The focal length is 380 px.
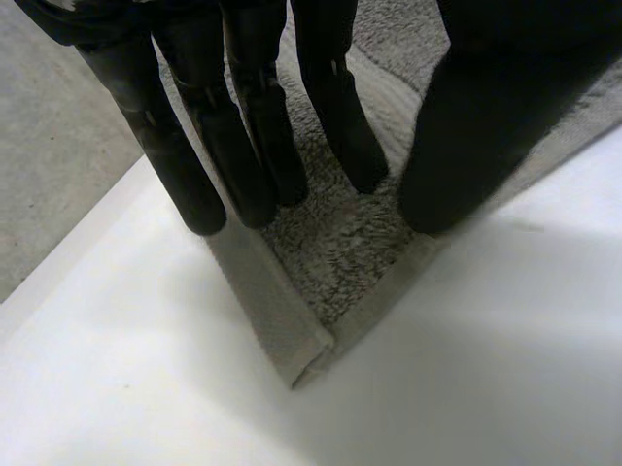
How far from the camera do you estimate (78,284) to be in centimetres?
28.0

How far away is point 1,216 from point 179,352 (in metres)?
0.41

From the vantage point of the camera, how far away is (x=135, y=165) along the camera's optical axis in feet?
1.66

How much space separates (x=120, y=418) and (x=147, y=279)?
0.09m

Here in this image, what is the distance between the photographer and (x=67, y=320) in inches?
9.53

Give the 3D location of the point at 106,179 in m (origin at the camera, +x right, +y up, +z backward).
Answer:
(-0.274, 0.076, -0.505)

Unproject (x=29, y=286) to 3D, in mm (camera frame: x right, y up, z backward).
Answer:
(-288, -52, -385)

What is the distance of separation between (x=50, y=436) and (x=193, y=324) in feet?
0.27

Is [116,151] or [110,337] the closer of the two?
[110,337]

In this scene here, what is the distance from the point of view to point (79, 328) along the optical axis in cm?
22.4

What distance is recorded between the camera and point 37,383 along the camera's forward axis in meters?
0.21

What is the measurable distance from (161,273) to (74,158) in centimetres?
36.6

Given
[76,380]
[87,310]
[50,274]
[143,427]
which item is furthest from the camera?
[50,274]

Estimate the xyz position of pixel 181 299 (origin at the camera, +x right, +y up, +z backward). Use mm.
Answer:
(-62, -30, -179)

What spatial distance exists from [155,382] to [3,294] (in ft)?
1.33

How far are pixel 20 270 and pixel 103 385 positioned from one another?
373mm

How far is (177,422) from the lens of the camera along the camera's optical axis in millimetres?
127

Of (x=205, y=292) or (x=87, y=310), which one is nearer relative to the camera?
(x=205, y=292)

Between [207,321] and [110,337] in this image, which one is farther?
[110,337]

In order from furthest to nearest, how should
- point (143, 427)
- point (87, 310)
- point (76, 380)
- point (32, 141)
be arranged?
point (32, 141) → point (87, 310) → point (76, 380) → point (143, 427)

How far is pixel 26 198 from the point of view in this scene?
44.6 centimetres

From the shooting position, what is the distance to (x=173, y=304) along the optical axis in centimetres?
18.0

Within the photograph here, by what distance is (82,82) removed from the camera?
0.48 metres
